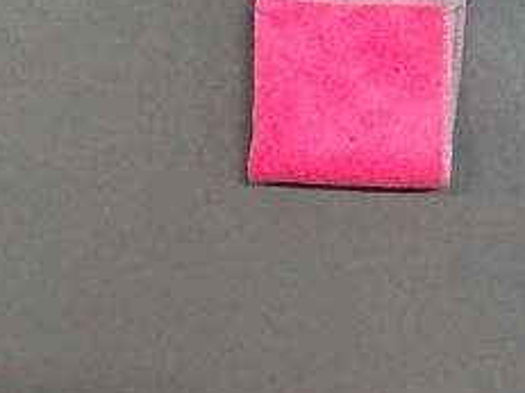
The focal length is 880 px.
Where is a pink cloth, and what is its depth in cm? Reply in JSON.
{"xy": [357, 67], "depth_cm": 51.4}
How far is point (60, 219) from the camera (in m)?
0.56
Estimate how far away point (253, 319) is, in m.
0.56
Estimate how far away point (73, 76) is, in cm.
54.4
